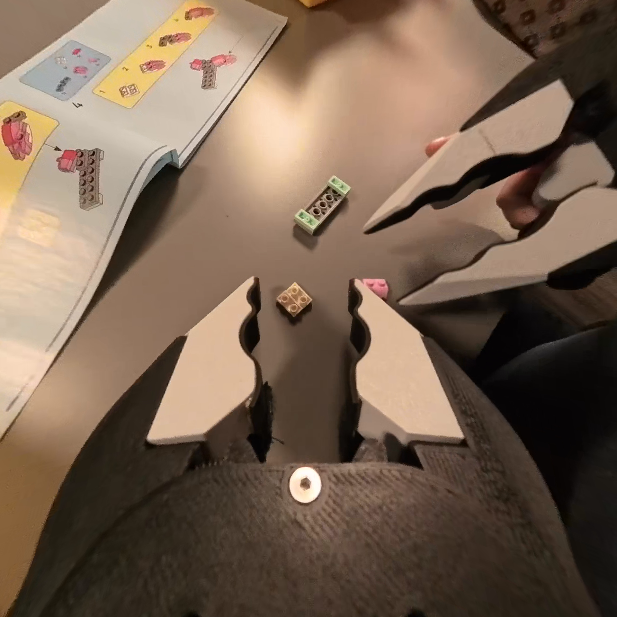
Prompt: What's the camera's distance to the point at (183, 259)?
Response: Around 160 mm.

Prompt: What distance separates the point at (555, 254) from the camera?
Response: The point at (555, 254) sits about 114 mm away.

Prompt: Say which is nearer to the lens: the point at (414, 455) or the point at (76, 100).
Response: The point at (414, 455) is in front.

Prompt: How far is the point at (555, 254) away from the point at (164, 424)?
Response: The distance is about 161 mm.

